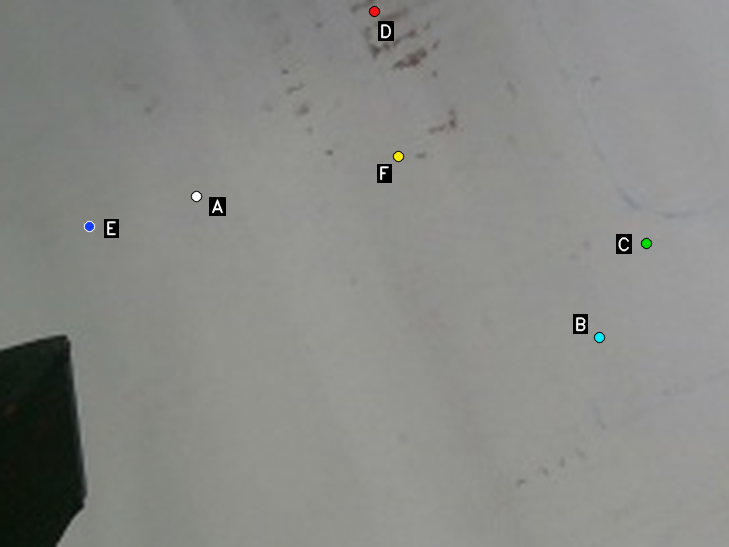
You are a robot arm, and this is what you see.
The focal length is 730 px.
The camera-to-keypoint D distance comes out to 341 millimetres.
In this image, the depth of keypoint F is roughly 337 millimetres.
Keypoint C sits 341 millimetres from the camera.
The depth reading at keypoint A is 330 millimetres.
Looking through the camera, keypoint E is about 326 millimetres away.
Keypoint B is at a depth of 336 millimetres.
